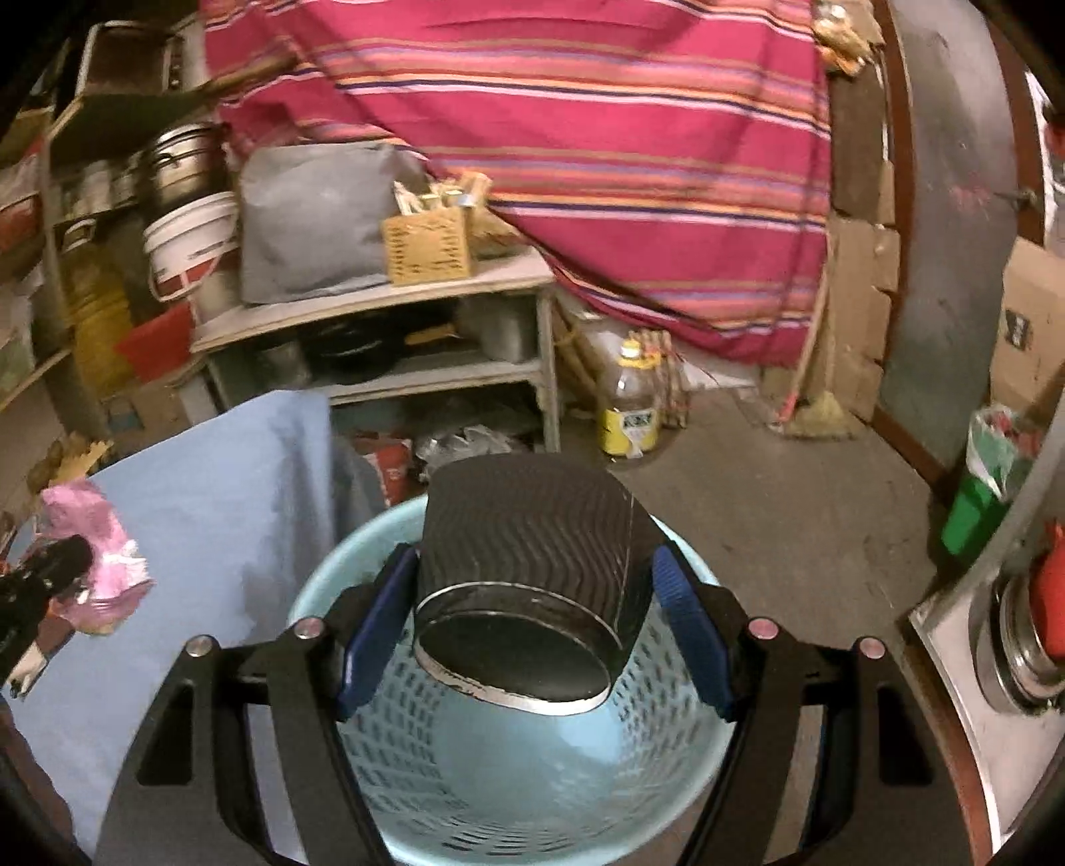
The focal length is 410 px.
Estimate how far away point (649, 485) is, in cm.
103.3
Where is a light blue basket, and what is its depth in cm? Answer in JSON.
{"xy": [460, 780], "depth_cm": 27.4}
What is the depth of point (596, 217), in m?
0.93
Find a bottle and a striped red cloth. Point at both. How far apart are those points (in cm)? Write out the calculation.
Bottle: pixel (630, 404), depth ~ 100.8 cm
Striped red cloth: pixel (652, 139), depth ~ 82.0 cm
Gap in the image plane ~ 68.8 cm
Depth gap = 100.8 - 82.0 = 18.8 cm
Total distance = sqrt(gap in the image plane**2 + depth gap**2) = sqrt(68.8**2 + 18.8**2) = 71.3 cm
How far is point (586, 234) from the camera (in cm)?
95.3
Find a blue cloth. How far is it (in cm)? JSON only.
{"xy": [234, 506], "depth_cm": 31.2}
